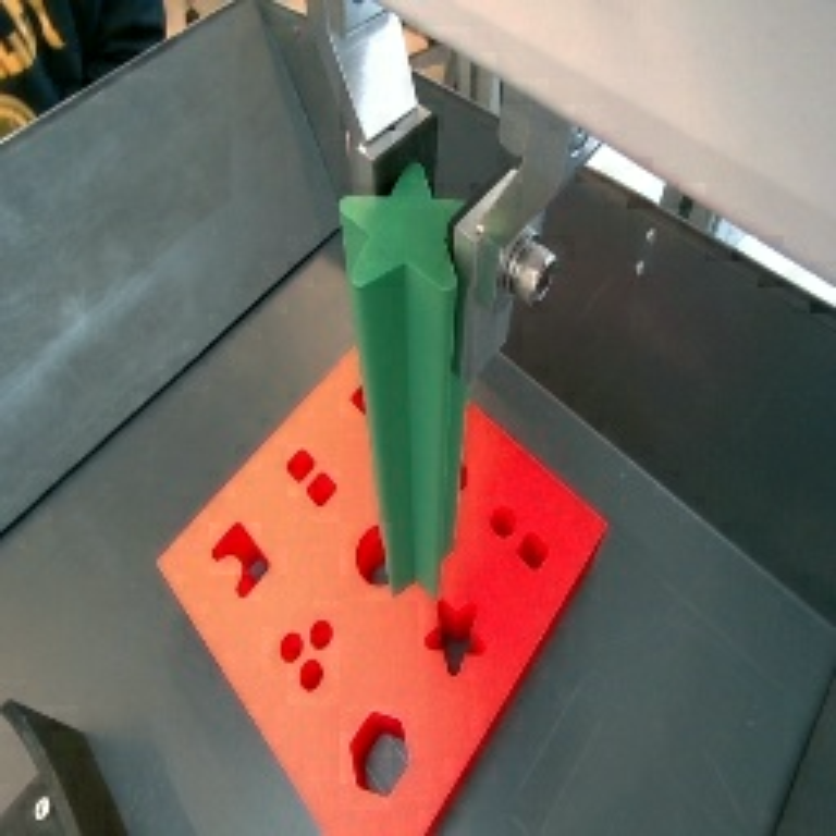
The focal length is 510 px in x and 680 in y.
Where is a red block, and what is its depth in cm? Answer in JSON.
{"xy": [279, 576], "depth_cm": 35.7}
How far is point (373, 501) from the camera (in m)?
0.378
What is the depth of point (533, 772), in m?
0.335
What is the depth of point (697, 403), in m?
0.374
